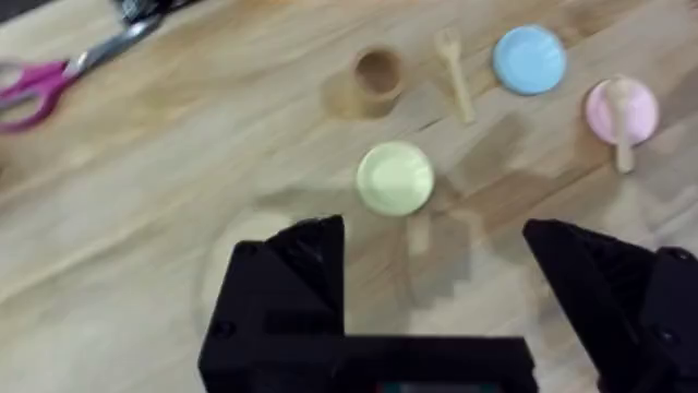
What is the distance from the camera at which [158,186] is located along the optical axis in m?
0.41

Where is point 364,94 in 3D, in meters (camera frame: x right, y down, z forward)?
(0.018, -0.101, 0.379)

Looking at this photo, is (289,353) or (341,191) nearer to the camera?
(289,353)

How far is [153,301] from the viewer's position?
0.40 m

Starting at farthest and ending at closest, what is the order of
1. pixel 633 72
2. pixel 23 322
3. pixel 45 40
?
pixel 633 72 > pixel 45 40 > pixel 23 322

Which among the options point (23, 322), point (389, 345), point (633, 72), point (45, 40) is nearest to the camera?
point (389, 345)

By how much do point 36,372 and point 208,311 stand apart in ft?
0.57

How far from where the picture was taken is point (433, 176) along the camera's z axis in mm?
433

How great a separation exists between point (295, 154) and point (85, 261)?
0.782ft

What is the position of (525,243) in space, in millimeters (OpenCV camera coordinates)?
(195, 47, 431)

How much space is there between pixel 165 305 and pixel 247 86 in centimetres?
24.4

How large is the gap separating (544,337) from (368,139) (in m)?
0.28

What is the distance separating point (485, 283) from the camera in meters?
0.42

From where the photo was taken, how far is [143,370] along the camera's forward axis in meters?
0.40

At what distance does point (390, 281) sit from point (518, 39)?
0.30 m

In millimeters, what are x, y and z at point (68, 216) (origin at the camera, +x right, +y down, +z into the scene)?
(-284, 17, 406)

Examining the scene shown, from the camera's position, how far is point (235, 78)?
1.420ft

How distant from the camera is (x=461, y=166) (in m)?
0.44

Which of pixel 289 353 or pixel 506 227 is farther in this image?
pixel 506 227

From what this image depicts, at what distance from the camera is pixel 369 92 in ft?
1.26

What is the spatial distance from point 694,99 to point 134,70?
63.2cm

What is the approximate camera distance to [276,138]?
42.8 cm
